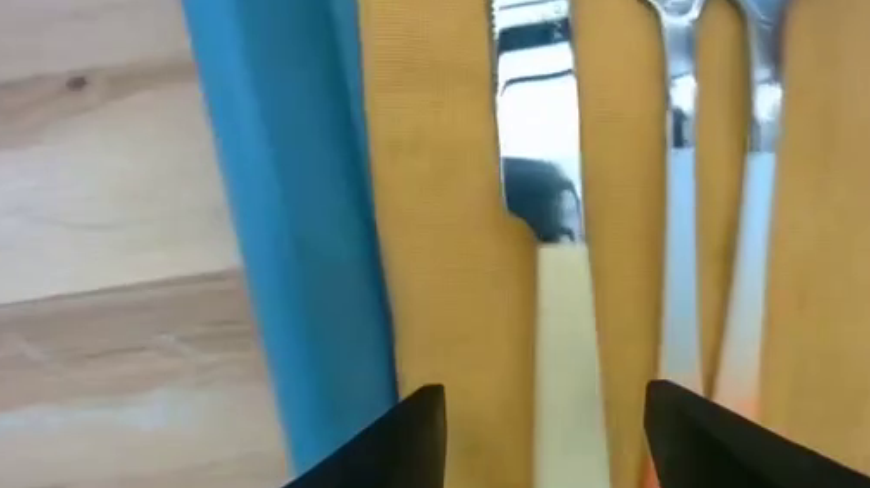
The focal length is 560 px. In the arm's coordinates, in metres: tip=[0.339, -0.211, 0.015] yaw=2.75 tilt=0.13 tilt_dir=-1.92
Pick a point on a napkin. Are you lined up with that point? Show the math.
Napkin: pixel (434, 192)
Going straight down, the gripper lands at: (538, 386)
Offset right in the image ≈ -0.021 m
Offset up in the image ≈ 0.039 m
Image right, in the arm's axes = (cos(yaw), sin(yaw)) = (cos(2.75), sin(2.75)) = (-0.924, 0.382)
Image up, in the arm's axes = (-sin(yaw), cos(yaw)) = (-0.382, -0.924)
Move = offset right × image right + offset up × image up = -0.021 × (-0.924, 0.382) + 0.039 × (-0.382, -0.924) = (0.005, -0.044) m
New position = tip + move = (0.339, -0.211) + (0.005, -0.044) = (0.344, -0.255) m
Distance to move = √(0.005² + (-0.044)²) = 0.044 m
Lined up (within 0.02 m)? 0.044 ≥ 0.02, so no
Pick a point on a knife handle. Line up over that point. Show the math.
Knife handle: pixel (563, 487)
Going straight down, the gripper lands at: (538, 386)
Offset right in the image ≈ 0.006 m
Offset up in the image ≈ -0.021 m
Image right, in the arm's axes = (cos(yaw), sin(yaw)) = (cos(2.75), sin(2.75)) = (-0.924, 0.382)
Image up, in the arm's axes = (-sin(yaw), cos(yaw)) = (-0.382, -0.924)
Move = offset right × image right + offset up × image up = 0.006 × (-0.924, 0.382) + (-0.021) × (-0.382, -0.924) = (0.002, 0.022) m
New position = tip + move = (0.339, -0.211) + (0.002, 0.022) = (0.341, -0.189) m
Distance to move = √(0.002² + 0.022²) = 0.022 m
Lined up to begin with (within 0.02 m)? 0.022 ≥ 0.02, so no
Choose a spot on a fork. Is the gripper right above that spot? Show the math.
Fork: pixel (680, 143)
Going straight down, the gripper lands at: (538, 386)
Offset right in the image ≈ 0.029 m
Offset up in the image ≈ 0.049 m
Image right, in the arm's axes = (cos(yaw), sin(yaw)) = (cos(2.75), sin(2.75)) = (-0.924, 0.382)
Image up, in the arm's axes = (-sin(yaw), cos(yaw)) = (-0.382, -0.924)
Move = offset right × image right + offset up × image up = 0.029 × (-0.924, 0.382) + 0.049 × (-0.382, -0.924) = (-0.046, -0.034) m
New position = tip + move = (0.339, -0.211) + (-0.046, -0.034) = (0.293, -0.245) m
Distance to move = √((-0.046)² + (-0.034)²) = 0.057 m
Lined up (within 0.02 m)? 0.057 ≥ 0.02, so no
